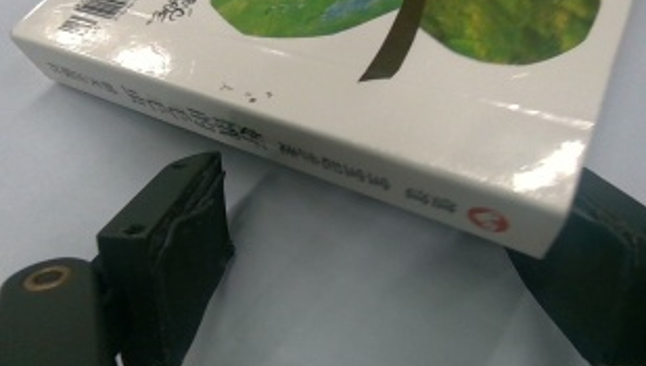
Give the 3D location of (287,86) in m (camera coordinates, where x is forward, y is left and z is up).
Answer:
(0.084, 0.006, 0.018)

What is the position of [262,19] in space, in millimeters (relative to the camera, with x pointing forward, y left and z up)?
(94, 12, 33)

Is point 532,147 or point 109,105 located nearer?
point 532,147

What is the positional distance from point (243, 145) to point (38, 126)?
6.6 cm

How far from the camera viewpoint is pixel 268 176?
114mm

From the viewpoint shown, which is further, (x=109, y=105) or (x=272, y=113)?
(x=109, y=105)

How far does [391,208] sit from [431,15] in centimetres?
4.4

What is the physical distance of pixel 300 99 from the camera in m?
0.08

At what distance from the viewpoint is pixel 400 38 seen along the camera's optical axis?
8.7cm

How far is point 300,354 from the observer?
0.313ft

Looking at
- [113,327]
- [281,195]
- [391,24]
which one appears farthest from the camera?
[281,195]

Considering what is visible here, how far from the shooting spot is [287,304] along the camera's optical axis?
0.328 feet

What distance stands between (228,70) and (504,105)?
51 millimetres

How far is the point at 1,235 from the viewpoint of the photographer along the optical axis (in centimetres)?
10.9

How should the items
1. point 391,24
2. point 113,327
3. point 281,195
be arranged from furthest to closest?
point 281,195 > point 391,24 > point 113,327

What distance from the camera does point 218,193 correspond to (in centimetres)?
8.7

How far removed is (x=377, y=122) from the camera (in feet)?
0.26

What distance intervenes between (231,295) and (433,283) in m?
0.04

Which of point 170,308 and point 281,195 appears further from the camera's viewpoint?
point 281,195

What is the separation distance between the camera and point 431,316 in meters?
0.10

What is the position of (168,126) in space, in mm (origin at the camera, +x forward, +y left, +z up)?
(121, 40, 15)

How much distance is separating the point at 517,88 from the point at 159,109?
78 millimetres

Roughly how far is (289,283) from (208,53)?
0.05 m
